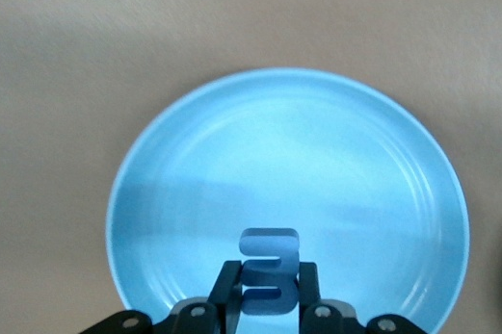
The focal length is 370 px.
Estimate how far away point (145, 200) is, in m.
0.21
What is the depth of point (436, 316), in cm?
21.0
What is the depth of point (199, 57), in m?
0.20
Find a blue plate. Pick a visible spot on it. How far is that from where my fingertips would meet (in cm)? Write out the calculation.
Where the fingertips would meet: at (269, 294), depth ≈ 16.4 cm
Blue plate: at (307, 151), depth ≈ 20.8 cm
Forward = object depth − fingertip depth = 20.8 − 16.4 = 4.4 cm
Right of the fingertips ≈ 1.9 cm
Down from the fingertips ≈ -6.3 cm
Distance = √(forward² + right² + down²) = √(4.4² + 1.9² + (-6.3)²) = 7.9 cm
